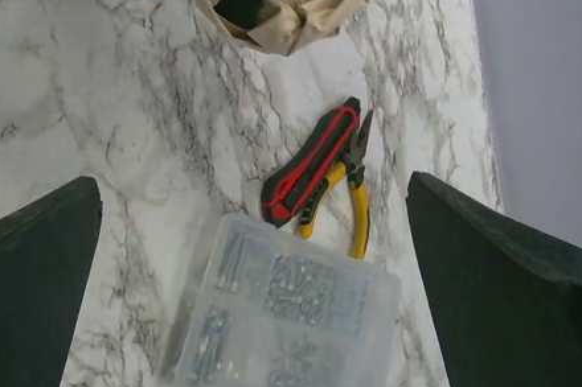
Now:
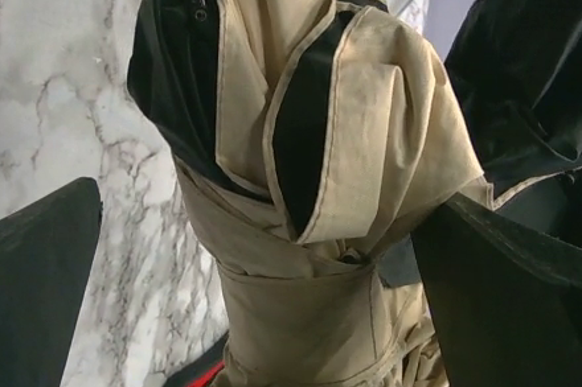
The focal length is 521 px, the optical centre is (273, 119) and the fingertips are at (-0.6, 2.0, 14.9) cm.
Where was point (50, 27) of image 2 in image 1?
out of view
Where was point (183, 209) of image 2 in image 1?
[212, 42]
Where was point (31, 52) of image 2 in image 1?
out of view
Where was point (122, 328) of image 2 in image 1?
[198, 149]
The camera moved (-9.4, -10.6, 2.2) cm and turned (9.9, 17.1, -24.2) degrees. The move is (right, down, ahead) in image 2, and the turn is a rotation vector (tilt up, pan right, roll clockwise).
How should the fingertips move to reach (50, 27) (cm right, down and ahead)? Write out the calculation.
In image 1: out of view, so can't triangulate
Estimated depth ≈ 30.7 cm
Right of the camera = (x − centre x) × depth / focal length = (50 − 273) × 30.7 / 521 = -13.1 cm
Down from the camera = (y − centre y) × depth / focal length = (27 − 119) × 30.7 / 521 = -5.4 cm
Offset = (right, down, depth) − fingertips = (-13.1, -5.4, 30.7) − (-0.6, 2.0, 14.9) = (-12.5, -7.4, 15.8) cm
Between the fingers? no
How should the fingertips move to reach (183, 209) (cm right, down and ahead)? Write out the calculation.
In image 1: (212, 42)
Lens distortion: small
Without the rotation = (212, 42) rotated by (-9.9, -17.1, 24.2) degrees = (72, 75)
Disparity in y = 75 − 209 = -134 px
Pixels from centre = 75 − 119 = -44 px
Depth = (focal length × move down − pixels from centre × move ahead) / disparity = (521 × (-10.6) − (-44) × 2.2) / (-134) = (-5522.6 − (-96.8)) / (-134) = -5425.8 / (-134) = 40.5 cm
Right of the camera = (x − centre x) × depth / focal length = (183 − 273) × 40.5 / 521 = -7.0 cm
Down from the camera = (y − centre y) × depth / focal length = (209 − 119) × 40.5 / 521 = 7.0 cm
Offset = (right, down, depth) − fingertips = (-7.0, 7.0, 40.5) − (-0.6, 2.0, 14.9) = (-6.4, 5.0, 25.6) cm
Between the fingers? no
